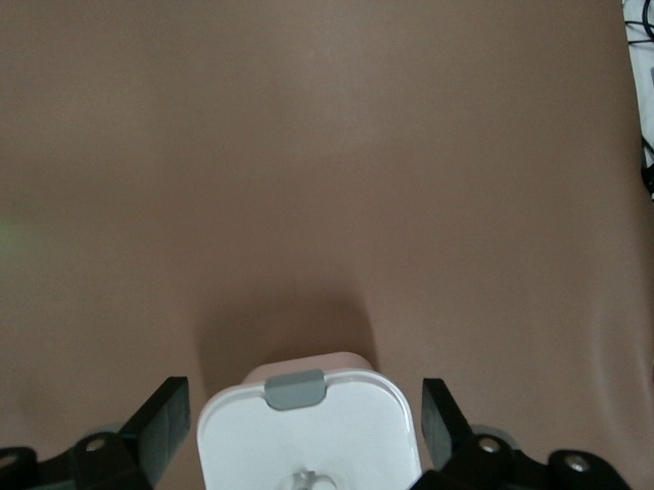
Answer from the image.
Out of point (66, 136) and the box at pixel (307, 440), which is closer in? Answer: the box at pixel (307, 440)
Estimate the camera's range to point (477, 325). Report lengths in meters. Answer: approximately 0.573 m
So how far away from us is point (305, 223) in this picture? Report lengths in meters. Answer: approximately 0.565 m
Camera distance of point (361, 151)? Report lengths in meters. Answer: approximately 0.555 m
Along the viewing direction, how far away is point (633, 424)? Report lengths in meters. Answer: approximately 0.582 m
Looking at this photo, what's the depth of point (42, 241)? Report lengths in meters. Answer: approximately 0.575 m
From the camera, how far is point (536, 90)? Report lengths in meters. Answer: approximately 0.543 m
